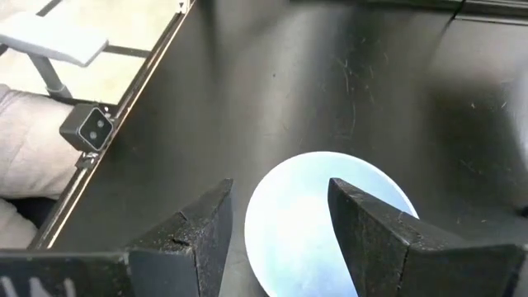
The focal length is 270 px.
gripper-frame in-plane fingertip move to the white bowl seen at [292, 247]:
2.0cm to the right, 13.8cm down
the white bowl seen at [292, 247] observed depth:
28.0cm
